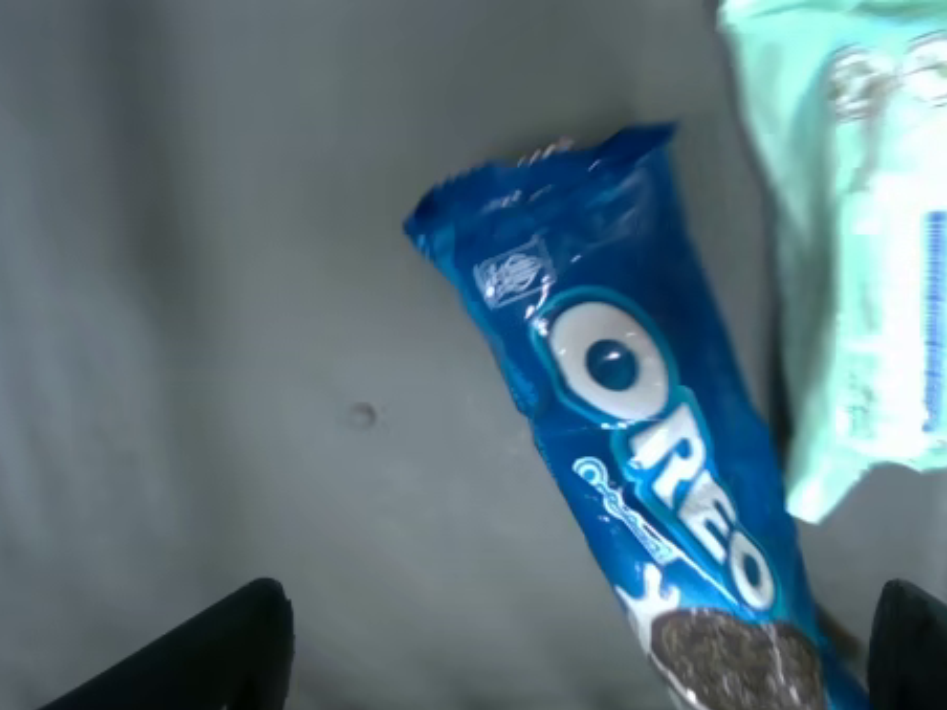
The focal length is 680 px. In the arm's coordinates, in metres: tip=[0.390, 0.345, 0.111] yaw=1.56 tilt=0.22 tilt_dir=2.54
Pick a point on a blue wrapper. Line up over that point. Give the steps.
Blue wrapper: at (552, 237)
Spot straight below the gripper: (524, 418)
Offset right in the picture ≈ 0.004 m
Offset up in the picture ≈ 0.049 m
Picture right, in the arm's axes = (cos(yaw), sin(yaw)) = (cos(1.56), sin(1.56)) = (0.011, 1.000)
Picture up, in the arm's axes = (-sin(yaw), cos(yaw)) = (-1.000, 0.011)
Move = offset right × picture right + offset up × picture up = 0.004 × (0.011, 1.000) + 0.049 × (-1.000, 0.011) = (-0.049, 0.005) m
Target = tip + move = (0.390, 0.345) + (-0.049, 0.005) = (0.341, 0.350) m
Length of the move = √((-0.049)² + 0.005²) = 0.049 m
Lined up before moving (within 0.02 m)? 0.049 ≥ 0.02, so no
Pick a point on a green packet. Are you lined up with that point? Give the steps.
Green packet: at (910, 97)
Spot straight below the gripper: (524, 418)
Offset right in the picture ≈ 0.079 m
Offset up in the picture ≈ 0.079 m
Picture right, in the arm's axes = (cos(yaw), sin(yaw)) = (cos(1.56), sin(1.56)) = (0.011, 1.000)
Picture up, in the arm's axes = (-sin(yaw), cos(yaw)) = (-1.000, 0.011)
Move = offset right × picture right + offset up × picture up = 0.079 × (0.011, 1.000) + 0.079 × (-1.000, 0.011) = (-0.078, 0.080) m
Target = tip + move = (0.390, 0.345) + (-0.078, 0.080) = (0.312, 0.425) m
Length of the move = √((-0.078)² + 0.080²) = 0.112 m
Lined up (within 0.02 m)? 0.112 ≥ 0.02, so no
